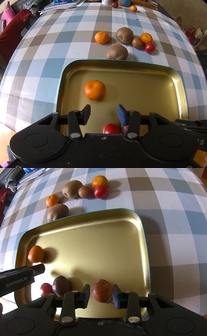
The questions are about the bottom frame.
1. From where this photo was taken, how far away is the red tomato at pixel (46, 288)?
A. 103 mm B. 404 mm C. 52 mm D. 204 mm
D
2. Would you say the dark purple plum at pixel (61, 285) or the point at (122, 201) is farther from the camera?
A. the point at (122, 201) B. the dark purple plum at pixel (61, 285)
A
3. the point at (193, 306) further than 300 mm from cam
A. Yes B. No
B
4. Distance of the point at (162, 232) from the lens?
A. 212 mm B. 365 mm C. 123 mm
A
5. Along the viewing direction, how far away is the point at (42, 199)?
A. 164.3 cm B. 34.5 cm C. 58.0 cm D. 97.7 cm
B
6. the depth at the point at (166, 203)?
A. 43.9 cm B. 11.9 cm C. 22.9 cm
C
